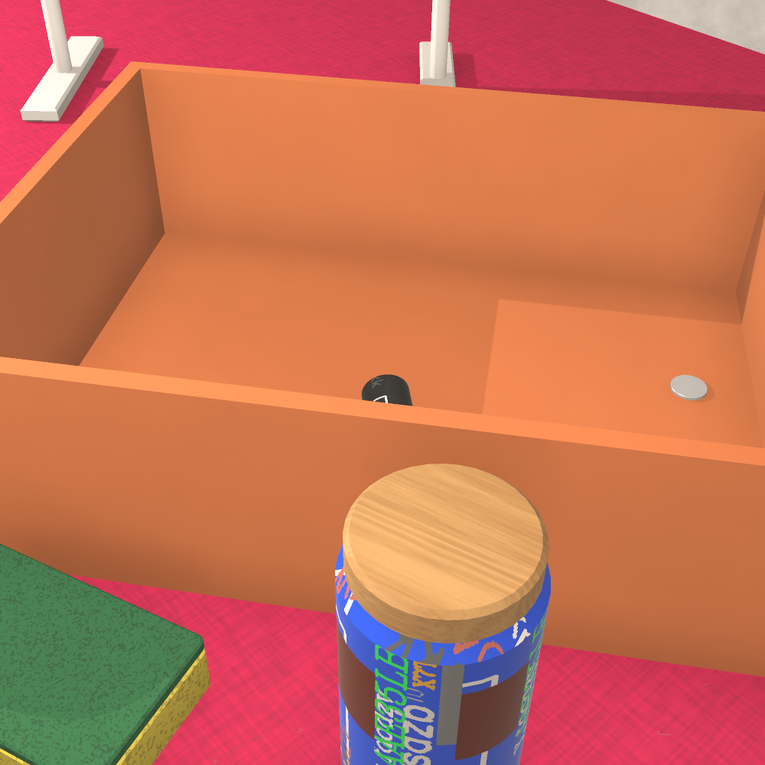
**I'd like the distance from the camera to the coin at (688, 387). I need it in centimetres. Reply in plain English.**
Its depth is about 56.5 cm.

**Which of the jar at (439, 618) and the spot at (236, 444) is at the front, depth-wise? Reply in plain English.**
The jar at (439, 618) is closest.

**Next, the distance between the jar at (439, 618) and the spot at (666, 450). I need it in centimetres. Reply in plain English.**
Estimated: 11.9 cm.

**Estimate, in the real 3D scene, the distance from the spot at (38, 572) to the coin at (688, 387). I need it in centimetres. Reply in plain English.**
About 35.6 cm.

